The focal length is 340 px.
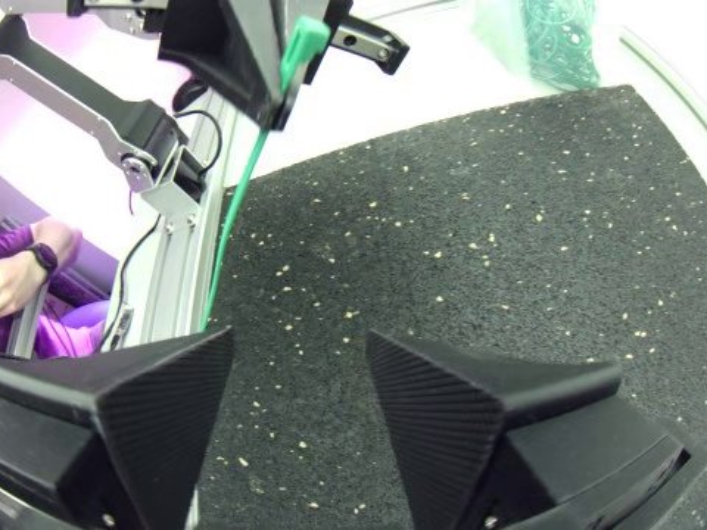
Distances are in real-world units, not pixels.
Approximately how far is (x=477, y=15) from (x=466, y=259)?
36.6cm

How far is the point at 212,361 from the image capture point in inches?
3.69

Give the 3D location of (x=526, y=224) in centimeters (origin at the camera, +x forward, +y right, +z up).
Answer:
(26.6, 15.4, 3.3)

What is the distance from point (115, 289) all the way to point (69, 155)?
1103 mm

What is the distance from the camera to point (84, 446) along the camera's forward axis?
1.31 inches

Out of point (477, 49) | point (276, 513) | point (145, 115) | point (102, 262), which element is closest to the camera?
point (276, 513)

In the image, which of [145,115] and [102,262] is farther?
[102,262]

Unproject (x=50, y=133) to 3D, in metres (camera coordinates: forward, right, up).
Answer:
(0.872, -1.226, 0.541)

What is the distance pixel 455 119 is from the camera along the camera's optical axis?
0.343m

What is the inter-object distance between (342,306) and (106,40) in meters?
1.716

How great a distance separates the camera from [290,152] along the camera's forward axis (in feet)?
1.366

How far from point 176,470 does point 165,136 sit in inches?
14.67

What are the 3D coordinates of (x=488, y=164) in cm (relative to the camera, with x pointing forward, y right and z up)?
(30.5, 13.7, 9.7)

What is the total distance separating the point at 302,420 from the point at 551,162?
0.331m

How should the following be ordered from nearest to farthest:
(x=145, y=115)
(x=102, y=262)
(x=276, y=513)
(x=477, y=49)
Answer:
(x=276, y=513)
(x=145, y=115)
(x=477, y=49)
(x=102, y=262)

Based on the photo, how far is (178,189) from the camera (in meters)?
0.346

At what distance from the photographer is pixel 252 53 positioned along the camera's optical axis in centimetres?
6.8

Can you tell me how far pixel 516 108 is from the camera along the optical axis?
0.325 metres

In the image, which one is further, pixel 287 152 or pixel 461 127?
pixel 287 152

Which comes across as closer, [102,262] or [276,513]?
[276,513]

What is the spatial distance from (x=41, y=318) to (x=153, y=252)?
36.8 centimetres

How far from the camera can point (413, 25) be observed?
50.1 cm

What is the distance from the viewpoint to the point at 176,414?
6.9cm
